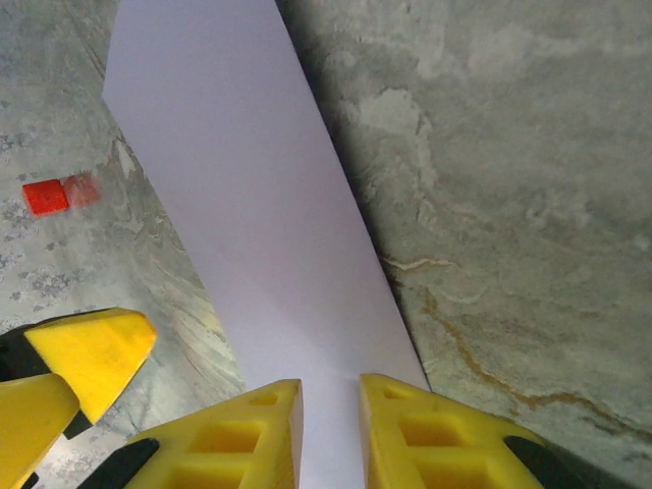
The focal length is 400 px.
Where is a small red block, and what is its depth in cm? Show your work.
Position in the image: (46, 199)
Edge pixels: (41, 181), (50, 214)
Size in the image = sqrt((50 - 41)^2 + (214 - 181)^2) = 34 px
Actual size: about 3.2 cm
Distance = focal length * actual size / size in the image = 400 * 3.2 / 34 = 37.6 cm
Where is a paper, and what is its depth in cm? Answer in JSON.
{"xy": [209, 99], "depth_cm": 10.5}
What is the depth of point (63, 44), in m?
0.207
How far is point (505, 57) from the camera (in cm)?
4.9
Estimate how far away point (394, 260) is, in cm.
7.5
